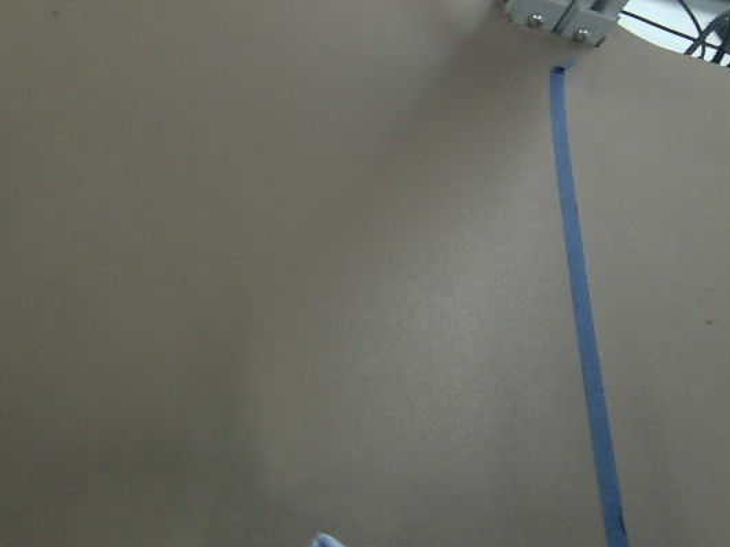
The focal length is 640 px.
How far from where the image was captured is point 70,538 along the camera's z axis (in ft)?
0.67

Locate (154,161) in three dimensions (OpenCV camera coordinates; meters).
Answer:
(-0.094, -0.050, 0.283)

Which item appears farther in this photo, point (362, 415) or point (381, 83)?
point (381, 83)

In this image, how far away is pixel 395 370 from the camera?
0.877 ft

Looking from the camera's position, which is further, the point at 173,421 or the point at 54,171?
the point at 54,171

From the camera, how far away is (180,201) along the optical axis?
0.909ft

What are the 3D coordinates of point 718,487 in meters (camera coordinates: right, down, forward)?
(0.154, 0.094, 0.285)

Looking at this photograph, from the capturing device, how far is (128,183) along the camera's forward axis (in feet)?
0.90

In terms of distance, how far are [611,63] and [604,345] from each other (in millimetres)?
207

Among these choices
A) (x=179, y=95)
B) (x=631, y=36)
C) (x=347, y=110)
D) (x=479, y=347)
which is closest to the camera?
(x=479, y=347)

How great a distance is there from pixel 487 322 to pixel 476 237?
4.6 centimetres

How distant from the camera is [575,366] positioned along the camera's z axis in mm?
295

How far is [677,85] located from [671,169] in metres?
0.08

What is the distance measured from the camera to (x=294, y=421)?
245 mm

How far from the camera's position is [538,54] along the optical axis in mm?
398

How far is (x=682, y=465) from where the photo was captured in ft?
0.94

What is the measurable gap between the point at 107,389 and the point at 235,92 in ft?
0.53

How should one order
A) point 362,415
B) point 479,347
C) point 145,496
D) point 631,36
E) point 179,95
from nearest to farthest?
point 145,496 < point 362,415 < point 479,347 < point 179,95 < point 631,36

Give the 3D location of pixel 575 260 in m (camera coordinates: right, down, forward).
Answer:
(0.106, -0.007, 0.326)

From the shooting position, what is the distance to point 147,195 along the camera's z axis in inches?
10.76

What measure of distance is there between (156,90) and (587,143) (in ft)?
0.78

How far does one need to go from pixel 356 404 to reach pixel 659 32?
1.893 ft

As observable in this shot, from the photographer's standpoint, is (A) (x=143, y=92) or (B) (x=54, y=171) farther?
(A) (x=143, y=92)
